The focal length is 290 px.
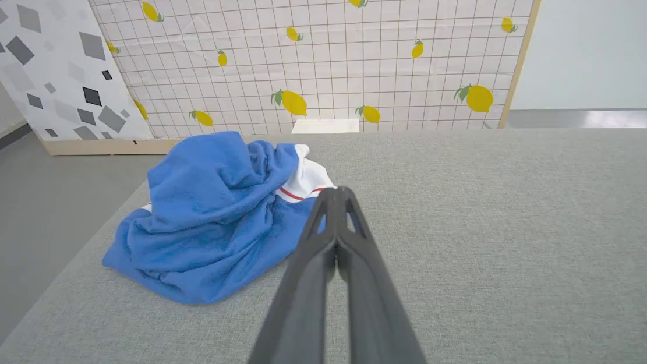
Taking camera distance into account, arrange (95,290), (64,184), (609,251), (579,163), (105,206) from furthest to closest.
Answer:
1. (64,184)
2. (105,206)
3. (579,163)
4. (95,290)
5. (609,251)

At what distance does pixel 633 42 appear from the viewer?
88.1 cm

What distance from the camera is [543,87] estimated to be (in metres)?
1.01

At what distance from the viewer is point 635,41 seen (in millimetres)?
878

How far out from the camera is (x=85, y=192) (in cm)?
103.4

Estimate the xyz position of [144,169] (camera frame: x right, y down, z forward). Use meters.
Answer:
(-0.705, -0.051, 1.109)

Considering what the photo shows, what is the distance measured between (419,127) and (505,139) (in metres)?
0.59

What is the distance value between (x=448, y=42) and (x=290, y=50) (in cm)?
45.9

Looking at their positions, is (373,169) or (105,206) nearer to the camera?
(373,169)

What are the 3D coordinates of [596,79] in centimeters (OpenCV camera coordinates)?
(98.7, -37.0, 97.1)

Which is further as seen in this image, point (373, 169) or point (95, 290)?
point (373, 169)

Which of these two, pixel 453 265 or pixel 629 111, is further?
pixel 629 111

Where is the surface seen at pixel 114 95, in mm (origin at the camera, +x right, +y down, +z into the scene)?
(-758, -315, 1007)

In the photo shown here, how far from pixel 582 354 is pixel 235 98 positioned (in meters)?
1.01

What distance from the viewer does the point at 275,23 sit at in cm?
80.7

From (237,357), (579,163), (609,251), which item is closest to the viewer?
(237,357)

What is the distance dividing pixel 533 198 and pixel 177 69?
1022mm

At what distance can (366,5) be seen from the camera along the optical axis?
0.76m

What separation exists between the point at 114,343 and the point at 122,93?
105.6cm

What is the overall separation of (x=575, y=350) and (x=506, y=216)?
0.405 feet

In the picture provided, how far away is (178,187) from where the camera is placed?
9.60 inches

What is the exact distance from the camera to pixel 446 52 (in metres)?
0.81

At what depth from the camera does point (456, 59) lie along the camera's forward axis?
817mm
